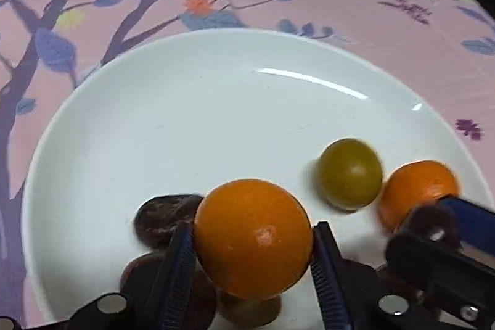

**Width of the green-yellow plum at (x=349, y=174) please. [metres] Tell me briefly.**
About 0.038 metres across.

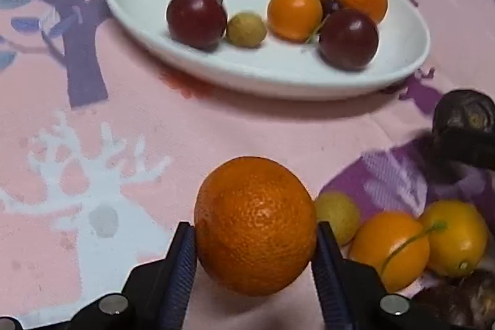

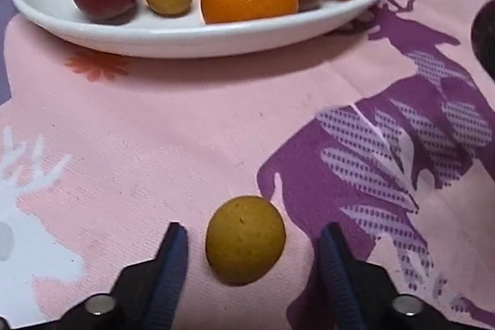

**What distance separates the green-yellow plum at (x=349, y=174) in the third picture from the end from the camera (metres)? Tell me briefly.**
That's 0.189 metres.

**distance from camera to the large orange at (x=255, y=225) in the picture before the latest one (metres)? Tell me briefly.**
Its depth is about 0.107 metres.

